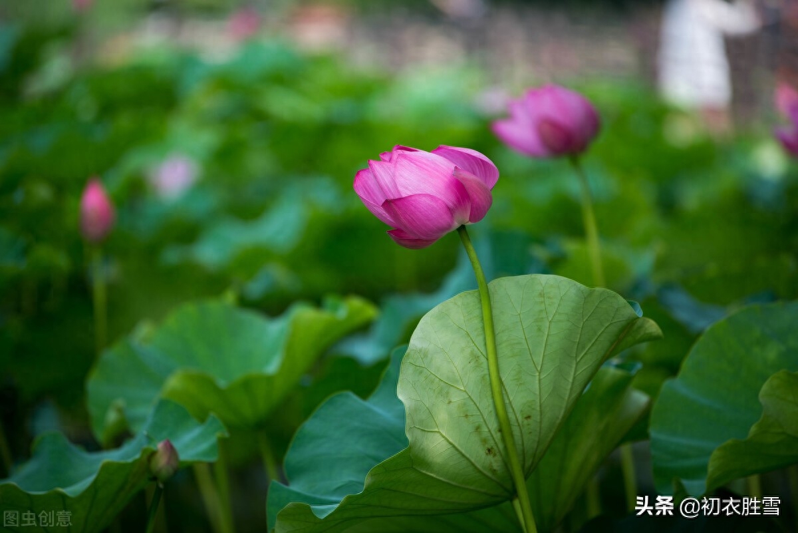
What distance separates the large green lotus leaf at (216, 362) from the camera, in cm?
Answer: 148.0 centimetres
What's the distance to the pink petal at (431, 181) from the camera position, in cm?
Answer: 105.4 centimetres
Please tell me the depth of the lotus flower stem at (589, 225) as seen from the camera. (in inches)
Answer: 56.3 inches
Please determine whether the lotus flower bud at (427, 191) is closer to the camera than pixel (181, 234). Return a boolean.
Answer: true
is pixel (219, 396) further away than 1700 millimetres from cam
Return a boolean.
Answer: false
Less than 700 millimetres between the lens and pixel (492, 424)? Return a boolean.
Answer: false
